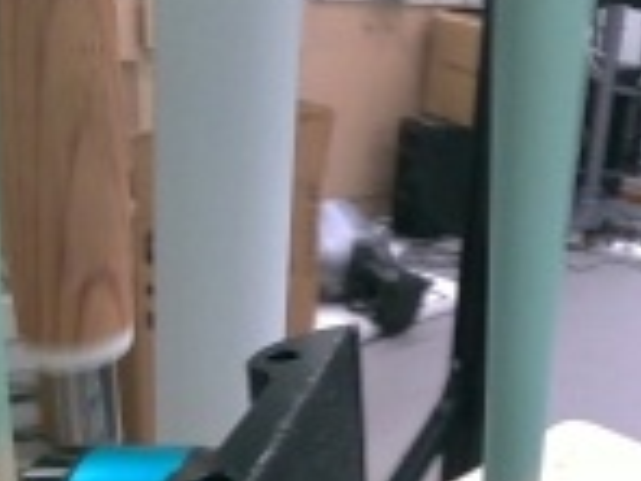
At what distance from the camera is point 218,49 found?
13.1 cm

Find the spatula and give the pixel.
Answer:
[543,266]

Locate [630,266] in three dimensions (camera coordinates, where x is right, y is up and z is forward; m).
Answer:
(1.071, -0.082, 3.142)

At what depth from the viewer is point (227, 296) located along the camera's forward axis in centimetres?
13.7

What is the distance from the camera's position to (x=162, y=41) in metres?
0.135

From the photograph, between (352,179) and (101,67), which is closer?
(101,67)

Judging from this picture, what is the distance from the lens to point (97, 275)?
17.6 cm

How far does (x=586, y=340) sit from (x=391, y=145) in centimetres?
122.9

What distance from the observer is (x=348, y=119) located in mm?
3295

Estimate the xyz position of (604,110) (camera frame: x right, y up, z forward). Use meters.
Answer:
(1.081, 0.502, 3.520)

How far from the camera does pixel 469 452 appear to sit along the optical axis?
1556 millimetres

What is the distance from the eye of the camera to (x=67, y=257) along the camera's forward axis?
17.3cm

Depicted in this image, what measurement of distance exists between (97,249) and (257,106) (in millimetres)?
55

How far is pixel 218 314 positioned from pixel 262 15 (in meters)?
0.040

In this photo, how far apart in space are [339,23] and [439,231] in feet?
2.469

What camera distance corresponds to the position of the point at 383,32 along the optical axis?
10.939 ft

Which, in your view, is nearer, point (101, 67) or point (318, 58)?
point (101, 67)

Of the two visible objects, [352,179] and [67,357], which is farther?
[352,179]
